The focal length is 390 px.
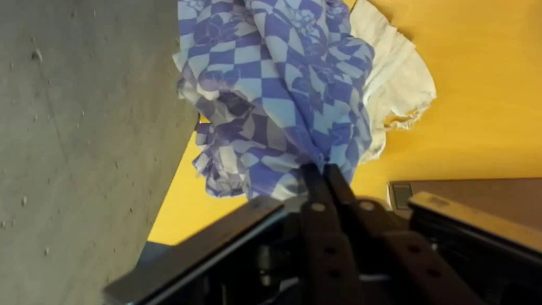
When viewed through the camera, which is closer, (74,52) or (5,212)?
(5,212)

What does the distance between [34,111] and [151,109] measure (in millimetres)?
244

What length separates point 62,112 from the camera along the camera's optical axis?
0.923 feet

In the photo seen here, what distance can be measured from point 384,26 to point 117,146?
0.466 metres

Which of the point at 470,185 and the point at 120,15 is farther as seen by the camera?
the point at 470,185

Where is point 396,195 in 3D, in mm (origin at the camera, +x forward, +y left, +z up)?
(862, -276, -94)

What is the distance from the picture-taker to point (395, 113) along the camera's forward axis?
74.5 cm

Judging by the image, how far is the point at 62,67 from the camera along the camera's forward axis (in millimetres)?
273

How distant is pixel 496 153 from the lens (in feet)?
2.594

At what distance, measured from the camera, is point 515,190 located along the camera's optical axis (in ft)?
2.689

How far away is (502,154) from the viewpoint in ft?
2.596

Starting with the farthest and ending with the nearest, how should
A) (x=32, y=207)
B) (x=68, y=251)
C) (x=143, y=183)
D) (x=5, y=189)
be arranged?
(x=143, y=183) → (x=68, y=251) → (x=32, y=207) → (x=5, y=189)

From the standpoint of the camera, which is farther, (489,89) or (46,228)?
(489,89)

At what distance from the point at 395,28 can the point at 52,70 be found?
0.538m

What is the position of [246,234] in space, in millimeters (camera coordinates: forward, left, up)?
(109, 7, -23)

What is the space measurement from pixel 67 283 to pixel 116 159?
12.6 cm

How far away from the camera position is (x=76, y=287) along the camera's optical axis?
0.348m

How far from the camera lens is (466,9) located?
62.2 centimetres

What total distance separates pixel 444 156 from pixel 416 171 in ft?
0.214

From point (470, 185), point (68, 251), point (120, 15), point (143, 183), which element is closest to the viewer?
point (68, 251)

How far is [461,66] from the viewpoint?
0.683 metres

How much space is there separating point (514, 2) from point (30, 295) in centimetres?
72.2

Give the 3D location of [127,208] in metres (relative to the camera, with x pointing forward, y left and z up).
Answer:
(0.452, 0.170, -0.067)
